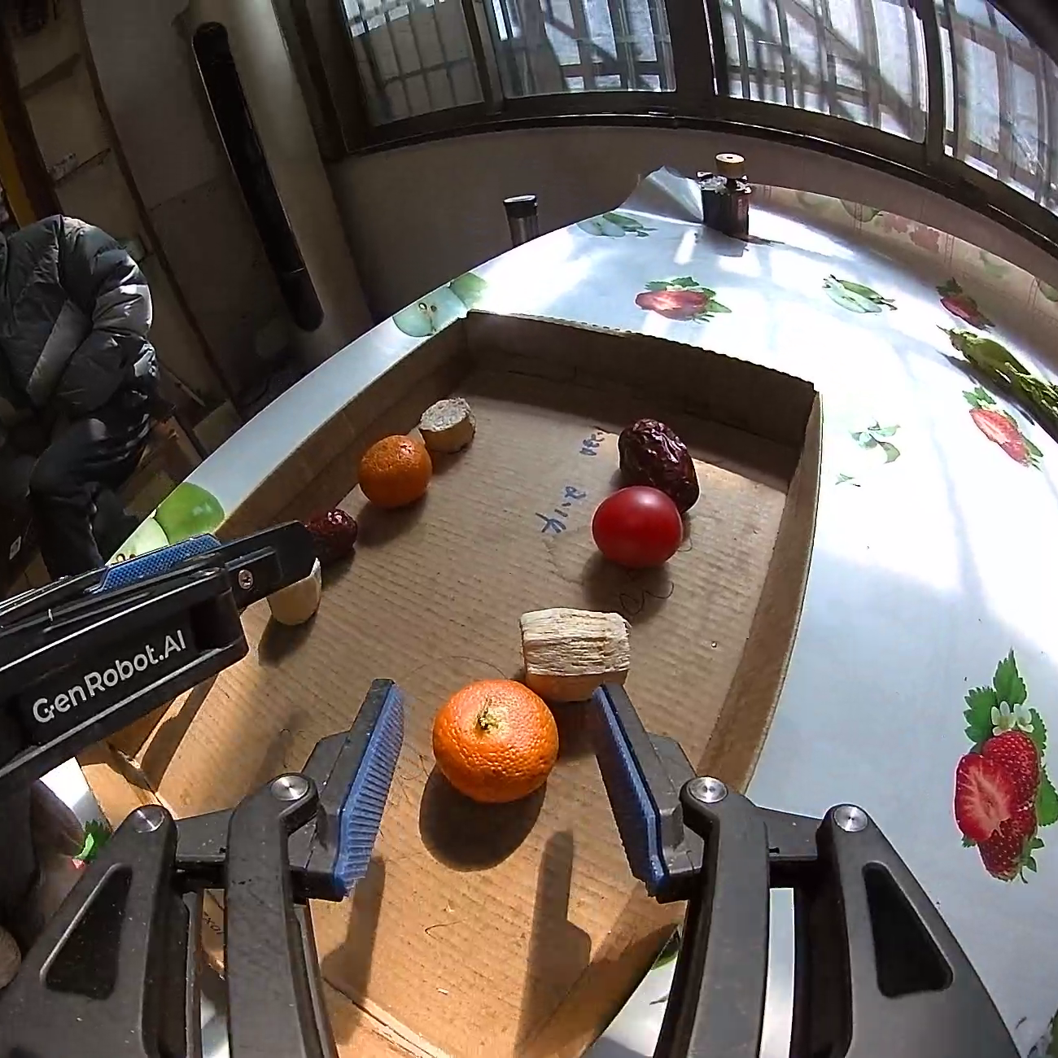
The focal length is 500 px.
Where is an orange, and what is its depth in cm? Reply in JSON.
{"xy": [494, 732], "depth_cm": 12.5}
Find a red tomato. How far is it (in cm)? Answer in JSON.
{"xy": [634, 523], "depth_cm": 16.7}
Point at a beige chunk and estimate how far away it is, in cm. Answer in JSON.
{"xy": [575, 652], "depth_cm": 14.0}
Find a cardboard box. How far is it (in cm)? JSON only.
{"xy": [499, 927], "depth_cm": 11.7}
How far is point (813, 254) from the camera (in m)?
0.383
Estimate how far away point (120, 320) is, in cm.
68.0
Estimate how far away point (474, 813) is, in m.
0.140
